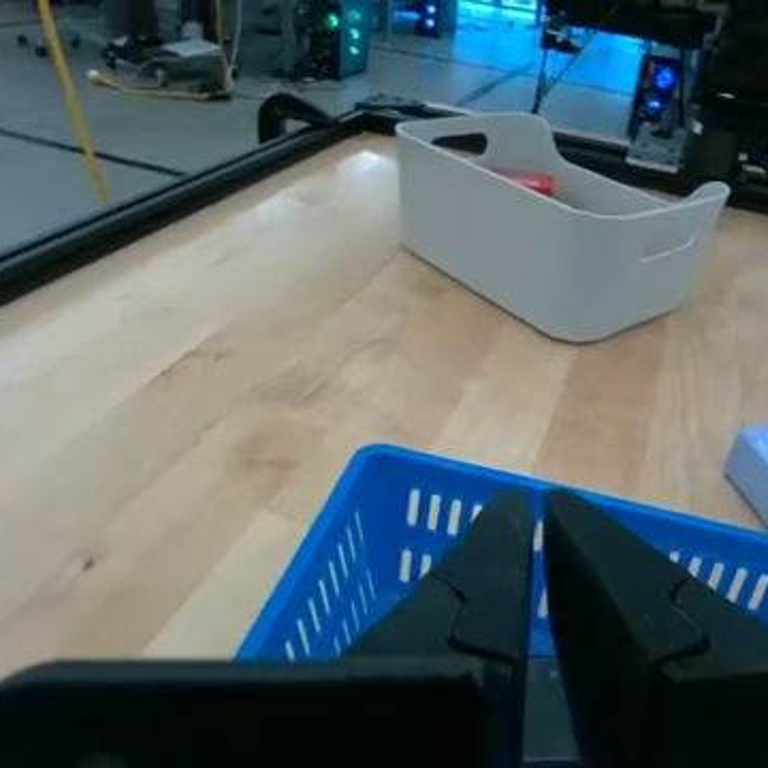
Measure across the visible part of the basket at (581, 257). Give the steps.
Actual size: about 20.8 cm
Edge pixels: (400, 175), (693, 280)
Size in pixels = sqrt((693 - 400)^2 + (280 - 175)^2) = 311 px
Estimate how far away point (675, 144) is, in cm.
78.6
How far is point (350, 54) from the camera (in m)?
4.794
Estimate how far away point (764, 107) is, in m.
0.633
